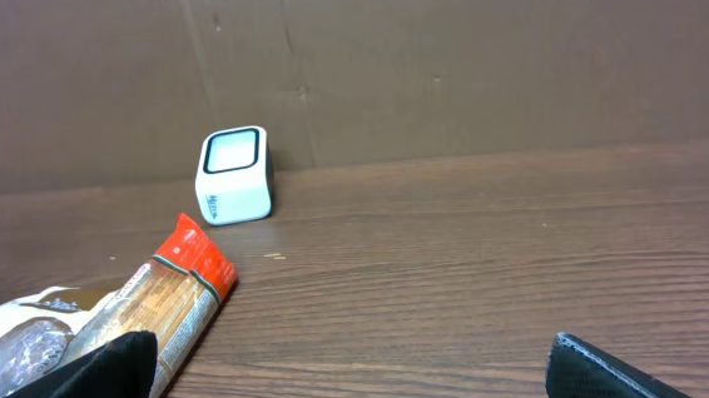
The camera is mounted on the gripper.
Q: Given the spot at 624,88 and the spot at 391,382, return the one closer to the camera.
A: the spot at 391,382
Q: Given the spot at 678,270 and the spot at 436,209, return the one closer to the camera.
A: the spot at 678,270
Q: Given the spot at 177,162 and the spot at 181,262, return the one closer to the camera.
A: the spot at 181,262
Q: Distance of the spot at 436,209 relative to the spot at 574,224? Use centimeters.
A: approximately 14.5 cm
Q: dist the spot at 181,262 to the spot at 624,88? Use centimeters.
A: approximately 58.0 cm
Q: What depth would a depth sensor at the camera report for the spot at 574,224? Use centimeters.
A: approximately 42.0 cm
